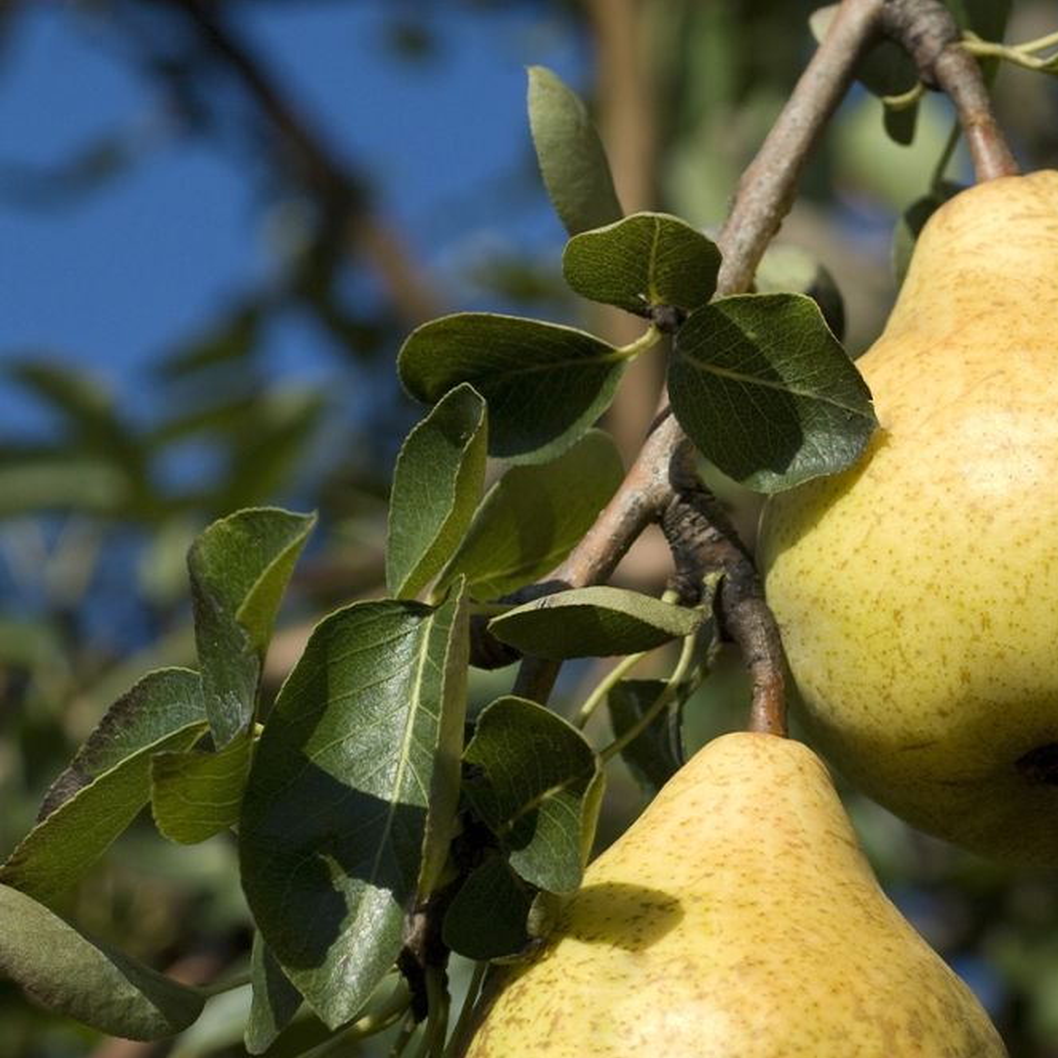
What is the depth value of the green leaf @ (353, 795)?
468 millimeters.
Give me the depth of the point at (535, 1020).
469 millimeters.
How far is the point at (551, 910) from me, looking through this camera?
491 millimeters.
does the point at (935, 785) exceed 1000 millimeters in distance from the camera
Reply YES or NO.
NO.
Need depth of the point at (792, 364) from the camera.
500 millimeters.
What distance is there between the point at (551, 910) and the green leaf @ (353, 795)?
38 millimeters.
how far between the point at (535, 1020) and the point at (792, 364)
102 millimeters.
